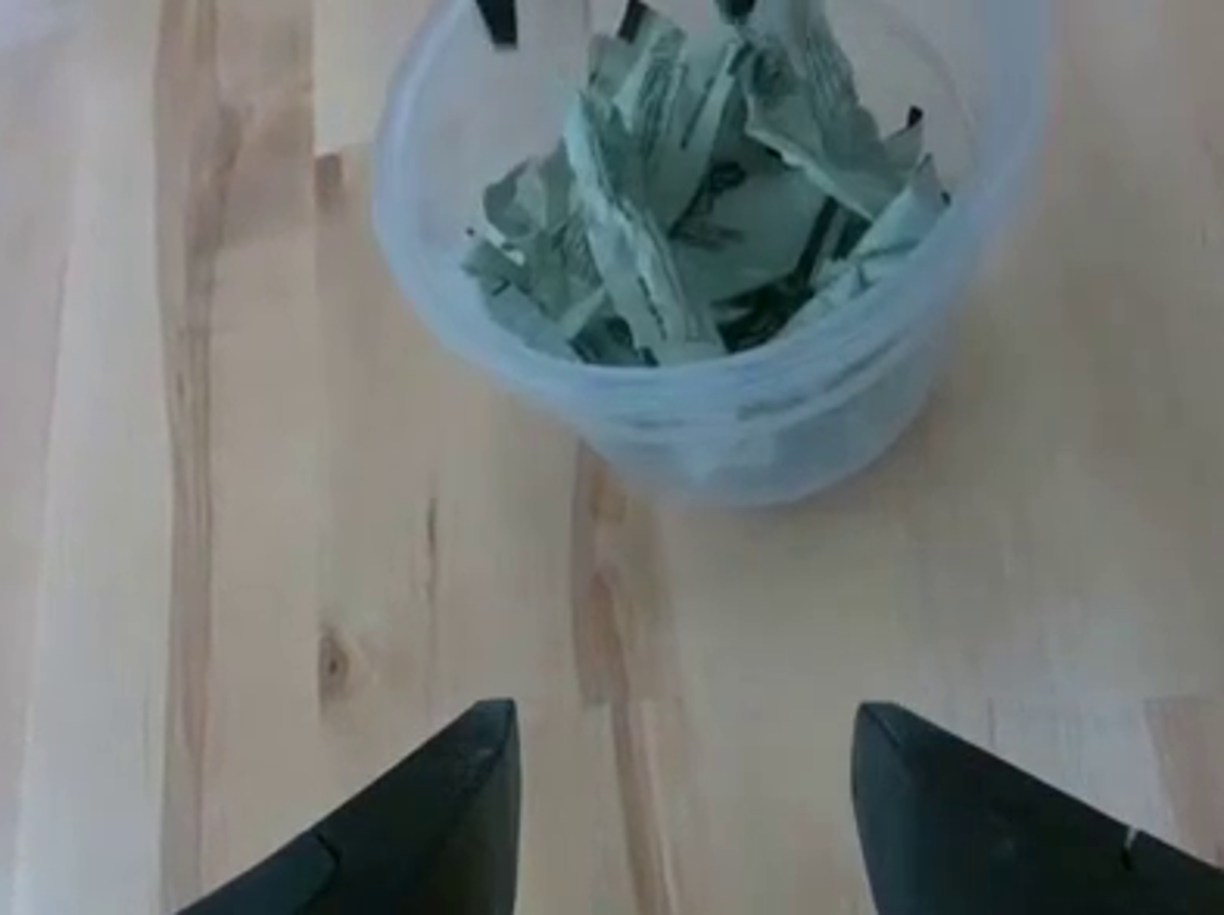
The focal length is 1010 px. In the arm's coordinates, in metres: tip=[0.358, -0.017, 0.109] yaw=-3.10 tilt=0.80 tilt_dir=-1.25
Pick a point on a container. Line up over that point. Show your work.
Container: pixel (770, 409)
Where the gripper would land: (793, 863)
Error right in the picture ≈ 0.009 m (measured in the arm's xy plane; from this camera angle, the point appears left of the landing spot)
Error up in the picture ≈ 0.060 m
Picture right, in the arm's axes = (cos(yaw), sin(yaw)) = (cos(-3.10), sin(-3.10)) = (-0.999, -0.042)
Picture up, in the arm's axes = (-sin(yaw), cos(yaw)) = (0.042, -0.999)
Move = error right × picture right + error up × picture up = 0.009 × (-0.999, -0.042) + 0.060 × (0.042, -0.999) = (-0.006, -0.060) m
Goal = tip + move = (0.358, -0.017) + (-0.006, -0.060) = (0.352, -0.077) m
Distance to move = √((-0.006)² + (-0.060)²) = 0.060 m
Lined up before moving (within 0.02 m)? 0.060 ≥ 0.02, so no
